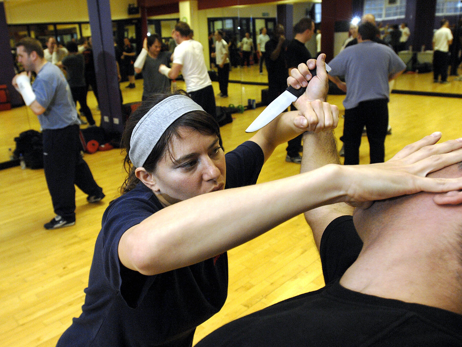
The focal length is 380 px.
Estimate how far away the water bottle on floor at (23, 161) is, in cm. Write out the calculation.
Edges: (20, 154), (23, 169)
Physical span ≈ 21.3 cm
Apparent span = √((23 - 20)² + (169 - 154)²) = 15 px
Distance from the camera = focal length · physical span / apparent span = 380 · 21.3 / 15 = 539.6 cm
